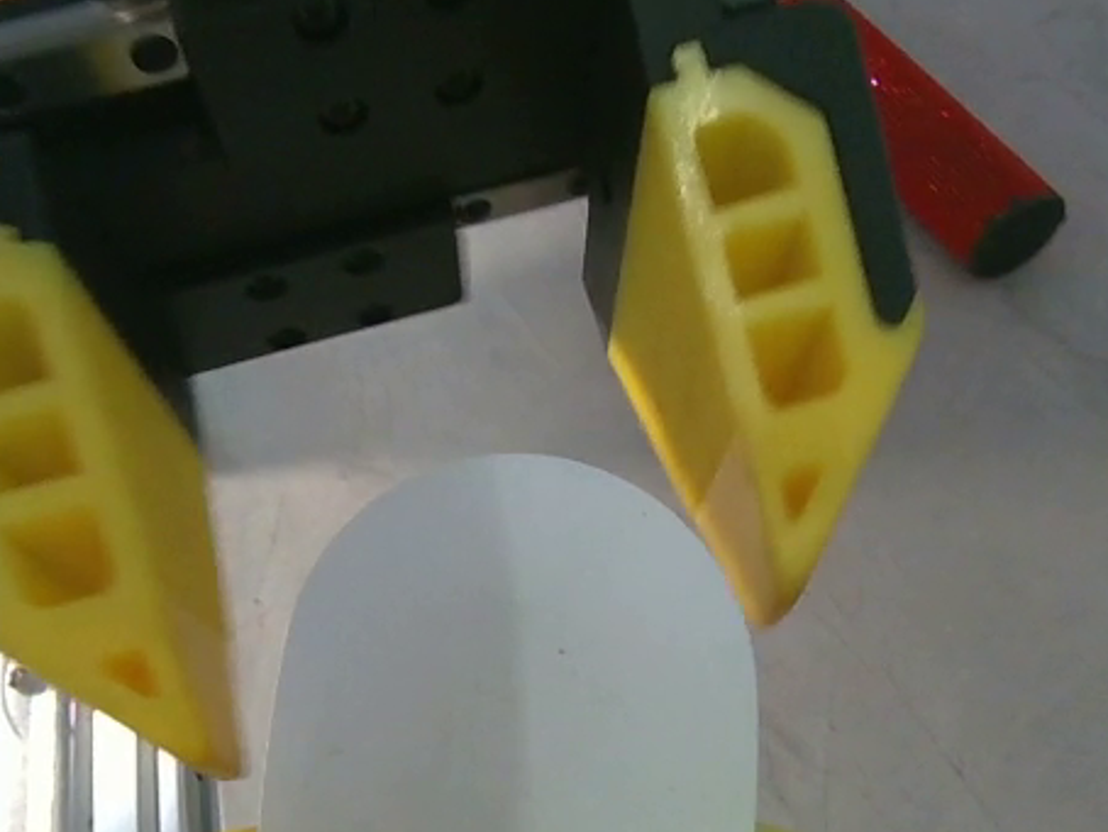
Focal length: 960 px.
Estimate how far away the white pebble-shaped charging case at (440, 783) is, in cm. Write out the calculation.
True span: about 3.9 cm
Edge pixels: (264, 783), (755, 783)
Span in pixels = 755 - 264 = 491 px
Distance from the camera = focal length * true span / span in pixels = 960 * 3.9 / 491 = 7.6 cm
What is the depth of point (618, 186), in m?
0.127
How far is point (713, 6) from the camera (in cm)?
11.1
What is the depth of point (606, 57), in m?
0.123
